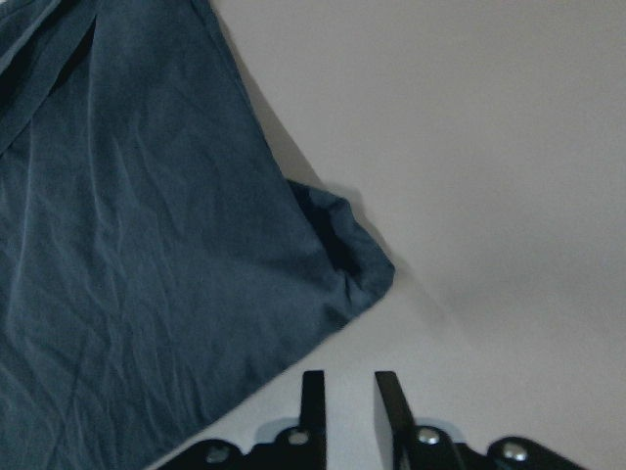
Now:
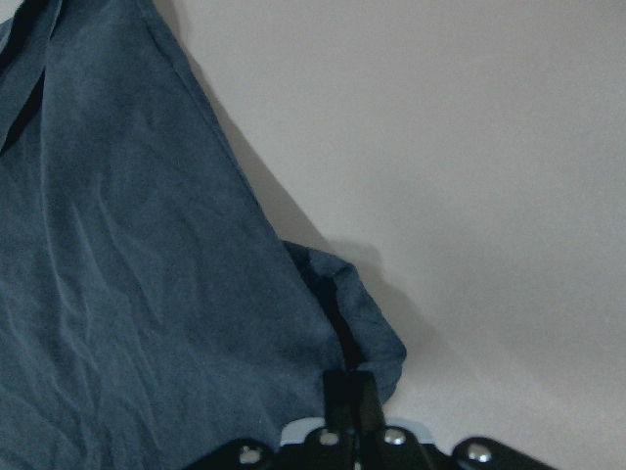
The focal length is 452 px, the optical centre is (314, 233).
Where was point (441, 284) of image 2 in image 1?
[411, 223]
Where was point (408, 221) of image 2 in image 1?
[389, 170]
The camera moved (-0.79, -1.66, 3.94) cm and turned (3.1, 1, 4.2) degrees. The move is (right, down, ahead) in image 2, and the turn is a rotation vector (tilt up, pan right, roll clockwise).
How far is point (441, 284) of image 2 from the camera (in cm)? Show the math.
Same point in image 1: (411, 223)
Lens distortion: small
With the camera's turn undone = (411, 223) rotated by (-3.1, -1, -4.2) degrees = (403, 241)
Shift in y = 241 - 284 = -43 px
Pixels from centre = 241 - 233 = 8 px
Depth = (focal length * move down - pixels from centre * move ahead) / shift = (452 * (-1.66) - 8 * 3.94) / (-43) = (-750.32 - 31.52) / (-43) = -781.84 / (-43) = 18.2 cm
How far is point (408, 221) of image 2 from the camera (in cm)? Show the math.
Same point in image 1: (389, 170)
Lens distortion: small
With the camera's turn undone = (389, 170) rotated by (-3.1, -1, -4.2) degrees = (377, 190)
Shift in x = 377 - 408 = -31 px
Pixels from centre = 377 - 314 = 63 px
Depth = (focal length * move right - pixels from centre * move ahead) / shift = (452 * (-0.79) - 63 * 3.94) / (-31) = (-357.08 - 248.22) / (-31) = -605.3 / (-31) = 19.5 cm
